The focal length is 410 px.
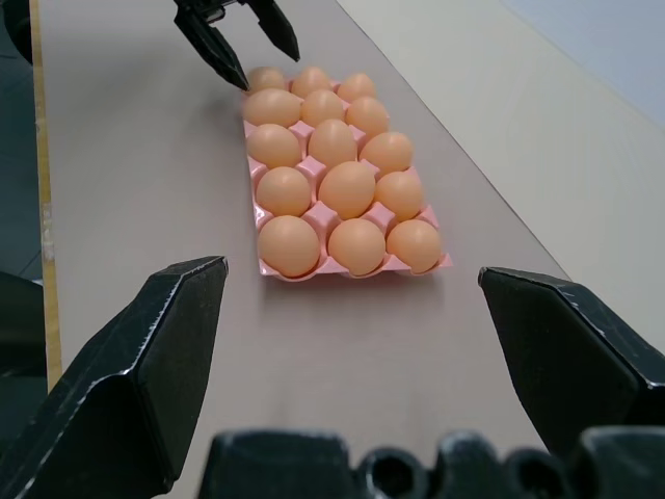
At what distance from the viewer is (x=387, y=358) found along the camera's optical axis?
0.857 feet

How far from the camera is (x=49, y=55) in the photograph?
0.410m

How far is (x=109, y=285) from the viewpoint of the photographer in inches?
10.27

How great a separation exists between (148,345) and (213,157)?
319 millimetres

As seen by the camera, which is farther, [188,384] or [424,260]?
[424,260]

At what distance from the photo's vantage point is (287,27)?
0.384m

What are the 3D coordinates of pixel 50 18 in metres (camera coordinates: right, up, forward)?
(-0.310, 0.260, 0.457)

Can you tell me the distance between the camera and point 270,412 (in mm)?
225

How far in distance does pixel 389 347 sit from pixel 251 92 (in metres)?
0.259

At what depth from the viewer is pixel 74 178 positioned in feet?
1.021

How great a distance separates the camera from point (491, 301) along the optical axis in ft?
0.322

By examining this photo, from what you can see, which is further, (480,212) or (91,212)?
(480,212)

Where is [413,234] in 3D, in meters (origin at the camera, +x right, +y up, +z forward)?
(0.060, 0.010, 0.288)

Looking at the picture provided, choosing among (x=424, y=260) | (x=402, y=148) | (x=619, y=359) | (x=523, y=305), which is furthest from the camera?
(x=402, y=148)

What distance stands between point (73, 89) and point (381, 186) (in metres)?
0.303

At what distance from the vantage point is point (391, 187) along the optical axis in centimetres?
31.3

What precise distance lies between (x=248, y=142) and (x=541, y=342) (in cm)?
28.1

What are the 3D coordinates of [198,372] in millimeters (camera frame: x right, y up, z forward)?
(-25, -24, 80)

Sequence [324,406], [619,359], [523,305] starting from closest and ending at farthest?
[619,359], [523,305], [324,406]

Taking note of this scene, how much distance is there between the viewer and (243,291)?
27.5cm

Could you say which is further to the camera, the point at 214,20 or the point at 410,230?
the point at 214,20

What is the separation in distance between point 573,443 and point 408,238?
22.1cm
